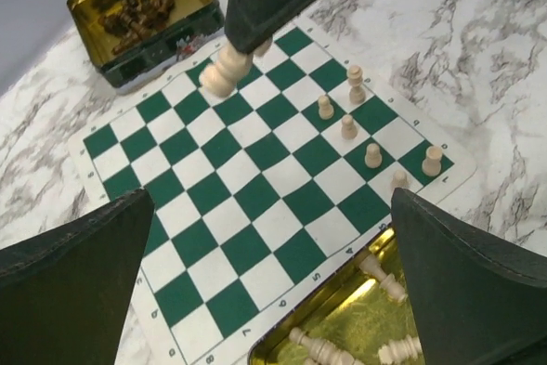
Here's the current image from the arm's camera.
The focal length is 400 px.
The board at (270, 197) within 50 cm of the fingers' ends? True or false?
true
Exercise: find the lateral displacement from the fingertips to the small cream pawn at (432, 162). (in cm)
13.9 right
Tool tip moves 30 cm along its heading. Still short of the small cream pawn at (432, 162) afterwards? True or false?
false
